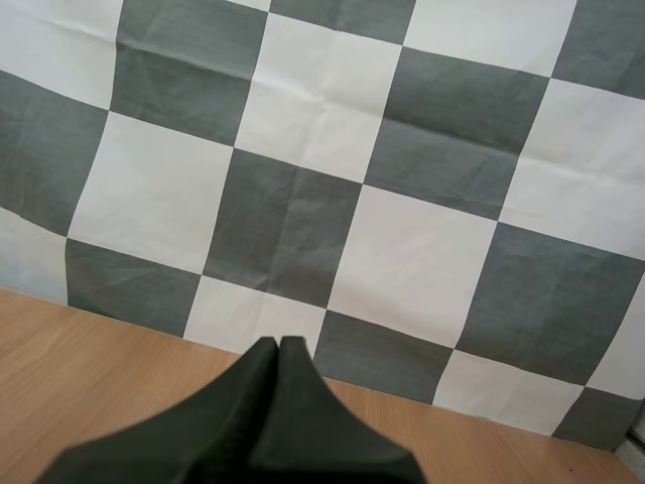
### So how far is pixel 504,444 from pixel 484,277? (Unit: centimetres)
19.2 centimeters.

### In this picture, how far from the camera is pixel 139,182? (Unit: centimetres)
45.6 centimeters.

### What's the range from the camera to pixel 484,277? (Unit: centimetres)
44.2 centimeters.

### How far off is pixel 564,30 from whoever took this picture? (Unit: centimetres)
39.5 centimeters.

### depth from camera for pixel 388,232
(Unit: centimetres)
45.0 centimeters.

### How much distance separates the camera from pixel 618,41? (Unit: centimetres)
38.9 centimeters.

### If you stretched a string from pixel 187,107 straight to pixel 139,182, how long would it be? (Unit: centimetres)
10.4 centimeters.

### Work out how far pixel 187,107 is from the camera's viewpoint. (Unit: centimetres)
44.7 centimeters.

